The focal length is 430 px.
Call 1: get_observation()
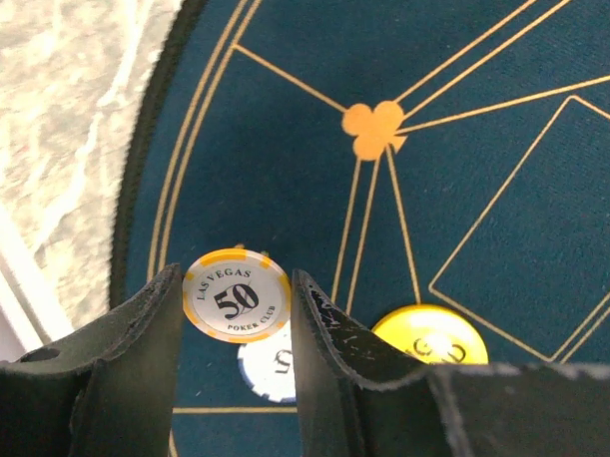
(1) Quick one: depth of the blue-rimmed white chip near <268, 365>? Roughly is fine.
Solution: 19 centimetres or so.
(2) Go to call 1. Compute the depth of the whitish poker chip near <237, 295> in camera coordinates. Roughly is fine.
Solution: It's 14 centimetres away.
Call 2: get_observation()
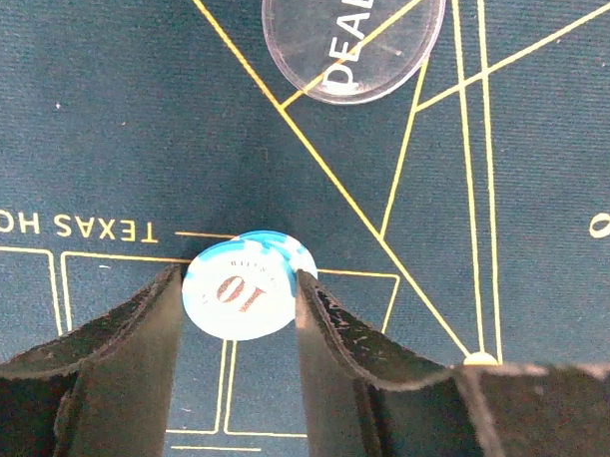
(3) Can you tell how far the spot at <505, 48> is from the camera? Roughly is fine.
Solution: About 13 centimetres from the camera.
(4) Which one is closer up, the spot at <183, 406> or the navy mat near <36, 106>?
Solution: That's the navy mat near <36, 106>.
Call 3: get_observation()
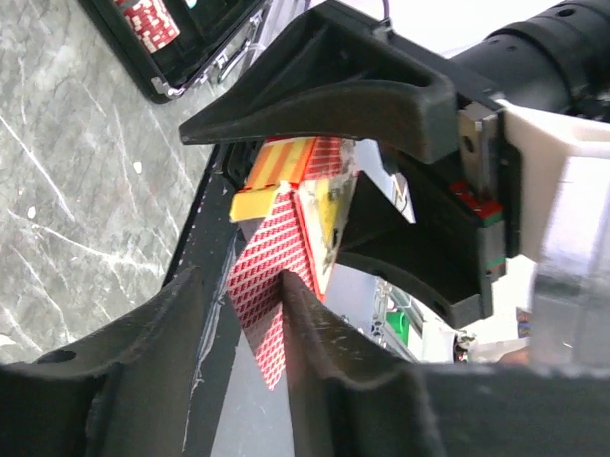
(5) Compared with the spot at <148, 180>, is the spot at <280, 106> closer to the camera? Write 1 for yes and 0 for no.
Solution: 1
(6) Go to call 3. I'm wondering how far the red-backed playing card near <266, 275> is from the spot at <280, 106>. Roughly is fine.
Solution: Around 6 centimetres, point to point.
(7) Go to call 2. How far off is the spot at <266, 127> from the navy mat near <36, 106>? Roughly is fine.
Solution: Close to 7 centimetres.
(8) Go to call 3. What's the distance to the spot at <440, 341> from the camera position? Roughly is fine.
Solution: That's 117 centimetres.
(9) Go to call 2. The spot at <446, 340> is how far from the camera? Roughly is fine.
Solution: Looks like 18 centimetres.
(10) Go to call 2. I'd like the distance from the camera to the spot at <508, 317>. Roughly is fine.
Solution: The camera is 18 centimetres from the spot at <508, 317>.
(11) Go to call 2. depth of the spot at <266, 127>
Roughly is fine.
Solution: The camera is 13 centimetres from the spot at <266, 127>.
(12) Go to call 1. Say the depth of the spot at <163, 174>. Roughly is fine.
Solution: Approximately 18 centimetres.
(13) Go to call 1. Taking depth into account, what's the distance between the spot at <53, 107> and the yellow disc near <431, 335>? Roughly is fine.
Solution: 19 centimetres or so.
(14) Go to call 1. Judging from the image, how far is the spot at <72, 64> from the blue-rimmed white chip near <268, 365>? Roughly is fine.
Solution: About 16 centimetres, straight-line.
